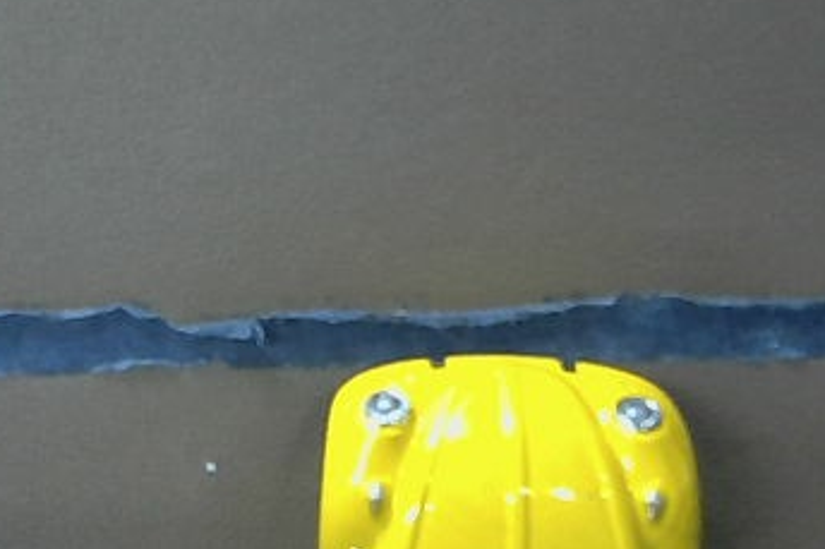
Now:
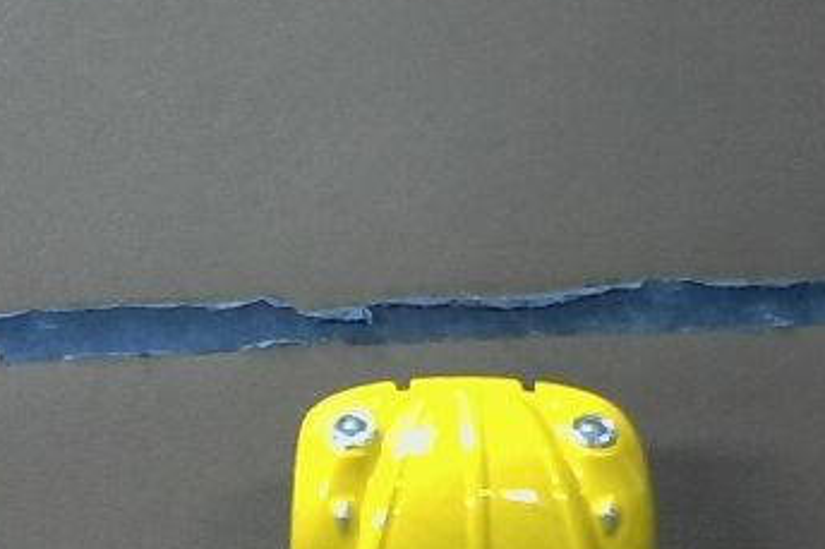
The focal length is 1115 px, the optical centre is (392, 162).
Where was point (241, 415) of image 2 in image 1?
[92, 455]
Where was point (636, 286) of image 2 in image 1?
[608, 303]
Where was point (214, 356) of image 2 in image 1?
[57, 378]
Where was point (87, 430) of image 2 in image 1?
out of view
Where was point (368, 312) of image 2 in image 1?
[258, 328]
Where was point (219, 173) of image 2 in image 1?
[63, 139]
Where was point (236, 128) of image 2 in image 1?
[86, 78]
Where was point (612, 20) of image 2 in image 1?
out of view
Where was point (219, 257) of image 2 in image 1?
[63, 251]
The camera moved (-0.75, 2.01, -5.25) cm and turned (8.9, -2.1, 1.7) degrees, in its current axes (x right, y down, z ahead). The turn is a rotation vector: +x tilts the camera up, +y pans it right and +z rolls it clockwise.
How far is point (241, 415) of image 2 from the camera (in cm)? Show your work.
In image 1: (92, 455)
Lens distortion: small
Without the rotation = (92, 455) rotated by (-8.9, 2.1, -1.7) degrees = (132, 655)
Disparity in y = 655 − 415 = 240 px
Pixels from centre = 655 − 162 = 493 px
Depth = (focal length × move down − pixels from centre × move ahead) ÷ disparity = (1115 × 2.01 − 493 × (-5.25)) ÷ 240 = (2241.15 − (-2588.25)) ÷ 240 = 4829.4 ÷ 240 = 20.1 cm
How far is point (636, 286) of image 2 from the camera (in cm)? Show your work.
In image 1: (608, 303)
Lens distortion: small
Without the rotation = (608, 303) rotated by (-8.9, 2.1, -1.7) degrees = (665, 478)
Disparity in y = 478 − 286 = 192 px
Pixels from centre = 478 − 162 = 316 px
Depth = (focal length × move down − pixels from centre × move ahead) ÷ disparity = (1115 × 2.01 − 316 × (-5.25)) ÷ 192 = (2241.15 − (-1659)) ÷ 192 = 3900.15 ÷ 192 = 20.3 cm
